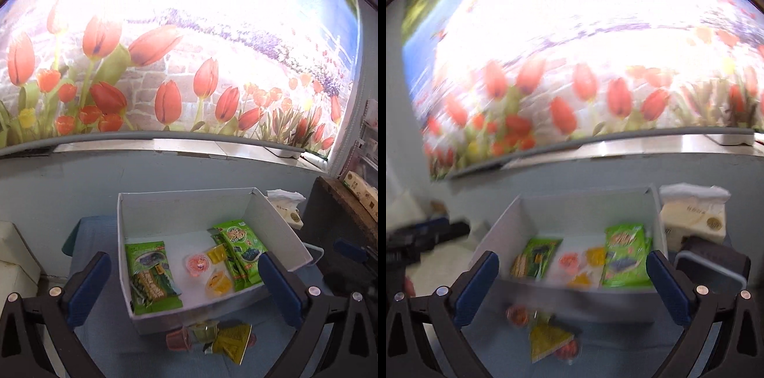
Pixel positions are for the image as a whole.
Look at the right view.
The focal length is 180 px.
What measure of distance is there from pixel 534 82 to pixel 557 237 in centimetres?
38.8

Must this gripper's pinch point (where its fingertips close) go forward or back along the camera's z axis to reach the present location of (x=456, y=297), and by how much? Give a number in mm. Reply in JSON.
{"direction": "back", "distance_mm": 71}

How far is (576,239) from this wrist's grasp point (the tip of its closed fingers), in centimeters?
28.3

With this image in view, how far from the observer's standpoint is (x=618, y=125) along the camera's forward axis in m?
0.404

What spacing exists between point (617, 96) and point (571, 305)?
41.4 cm

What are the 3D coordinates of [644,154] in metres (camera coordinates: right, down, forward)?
(0.173, -0.087, 0.424)

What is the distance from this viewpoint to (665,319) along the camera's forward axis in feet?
0.647

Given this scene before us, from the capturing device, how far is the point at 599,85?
35.4cm

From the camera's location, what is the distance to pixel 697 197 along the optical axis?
0.797ft

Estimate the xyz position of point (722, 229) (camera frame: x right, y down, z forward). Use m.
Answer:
(0.253, 0.064, 0.223)

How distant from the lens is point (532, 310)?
253 millimetres

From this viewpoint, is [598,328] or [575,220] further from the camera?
[575,220]

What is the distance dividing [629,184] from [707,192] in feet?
0.816

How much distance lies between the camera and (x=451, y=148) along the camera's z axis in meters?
0.558

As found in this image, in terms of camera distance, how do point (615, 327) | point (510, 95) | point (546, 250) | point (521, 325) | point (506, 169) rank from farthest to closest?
point (506, 169) → point (510, 95) → point (546, 250) → point (521, 325) → point (615, 327)

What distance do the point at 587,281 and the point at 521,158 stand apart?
471 mm

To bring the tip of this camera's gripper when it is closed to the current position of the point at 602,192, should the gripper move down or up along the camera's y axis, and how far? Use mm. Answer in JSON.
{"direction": "up", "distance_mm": 37}

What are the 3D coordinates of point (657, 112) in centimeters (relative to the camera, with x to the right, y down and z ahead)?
(19.3, -18.1, 36.1)

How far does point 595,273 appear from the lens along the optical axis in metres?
0.307

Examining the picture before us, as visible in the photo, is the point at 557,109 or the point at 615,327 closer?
the point at 615,327

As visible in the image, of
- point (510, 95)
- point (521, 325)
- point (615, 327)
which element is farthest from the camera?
point (510, 95)

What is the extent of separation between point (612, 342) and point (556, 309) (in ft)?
0.346

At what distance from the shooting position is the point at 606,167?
47.6 cm

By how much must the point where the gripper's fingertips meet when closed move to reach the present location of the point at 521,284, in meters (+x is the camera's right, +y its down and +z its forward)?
(-0.070, 0.083, 0.082)

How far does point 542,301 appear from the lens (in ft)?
0.738

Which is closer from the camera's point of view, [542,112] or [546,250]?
[546,250]

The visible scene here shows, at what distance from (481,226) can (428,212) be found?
0.685 m
